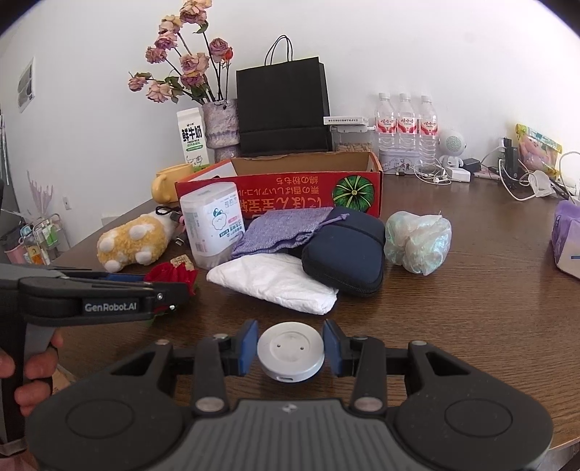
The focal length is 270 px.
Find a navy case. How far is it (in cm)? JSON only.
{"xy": [345, 255], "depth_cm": 22.2}
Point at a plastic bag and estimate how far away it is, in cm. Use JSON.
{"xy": [417, 244], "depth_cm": 22.1}
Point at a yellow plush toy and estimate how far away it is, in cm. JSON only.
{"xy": [140, 241], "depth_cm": 29.1}
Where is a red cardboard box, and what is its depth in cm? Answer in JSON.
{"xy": [319, 179], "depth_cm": 35.6}
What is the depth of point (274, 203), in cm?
39.0
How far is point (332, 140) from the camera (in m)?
0.678
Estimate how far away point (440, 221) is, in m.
0.221
